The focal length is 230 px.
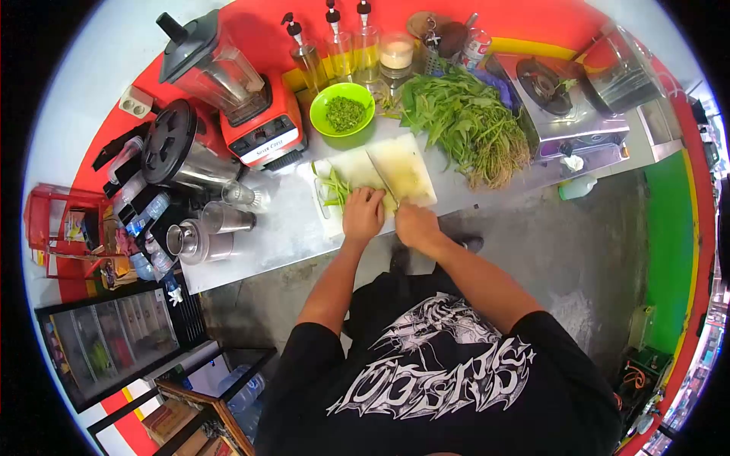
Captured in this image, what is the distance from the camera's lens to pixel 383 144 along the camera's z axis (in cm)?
59.5

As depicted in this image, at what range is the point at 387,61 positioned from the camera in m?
0.516

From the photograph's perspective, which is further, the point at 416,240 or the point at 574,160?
the point at 574,160

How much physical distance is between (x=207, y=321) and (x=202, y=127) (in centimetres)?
155.4

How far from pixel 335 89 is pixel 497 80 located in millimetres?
470

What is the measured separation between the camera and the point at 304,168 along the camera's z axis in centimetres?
61.3

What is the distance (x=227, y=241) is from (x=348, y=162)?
0.412 m

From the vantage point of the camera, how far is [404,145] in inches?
23.30

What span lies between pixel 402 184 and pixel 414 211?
133mm

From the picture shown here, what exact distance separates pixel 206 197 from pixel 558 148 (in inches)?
40.87

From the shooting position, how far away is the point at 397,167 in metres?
0.600

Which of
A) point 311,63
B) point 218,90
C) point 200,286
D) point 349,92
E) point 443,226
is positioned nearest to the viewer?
point 218,90

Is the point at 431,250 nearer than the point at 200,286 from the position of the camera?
Yes

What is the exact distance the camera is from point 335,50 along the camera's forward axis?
445 mm

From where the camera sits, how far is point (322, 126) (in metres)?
0.581

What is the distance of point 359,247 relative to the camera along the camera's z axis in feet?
1.730

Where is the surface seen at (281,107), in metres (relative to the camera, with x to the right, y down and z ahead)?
(-0.222, -0.280, 0.444)

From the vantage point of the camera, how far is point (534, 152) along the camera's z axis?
527 millimetres

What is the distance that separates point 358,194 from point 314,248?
182 millimetres

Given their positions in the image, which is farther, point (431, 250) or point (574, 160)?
point (574, 160)

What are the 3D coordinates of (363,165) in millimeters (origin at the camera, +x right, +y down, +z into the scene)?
(-41, -170, 595)

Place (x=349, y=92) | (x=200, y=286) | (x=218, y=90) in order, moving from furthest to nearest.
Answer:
(x=200, y=286), (x=349, y=92), (x=218, y=90)

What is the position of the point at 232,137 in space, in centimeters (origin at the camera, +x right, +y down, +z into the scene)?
(-35.1, -22.4, 44.4)
